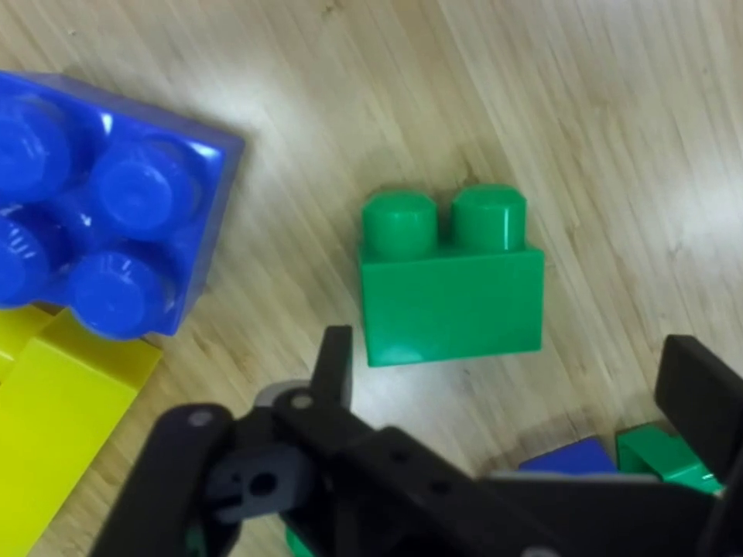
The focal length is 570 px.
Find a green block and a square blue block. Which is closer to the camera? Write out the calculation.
Green block: at (454, 310), depth: about 19.2 cm
Square blue block: at (86, 200), depth: about 15.8 cm
Compare the depths: 15.8 < 19.2
Closer: square blue block
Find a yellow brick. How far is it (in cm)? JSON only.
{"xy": [36, 441], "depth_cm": 19.0}
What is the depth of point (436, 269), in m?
0.19
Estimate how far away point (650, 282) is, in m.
0.23
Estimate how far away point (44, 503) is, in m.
0.20
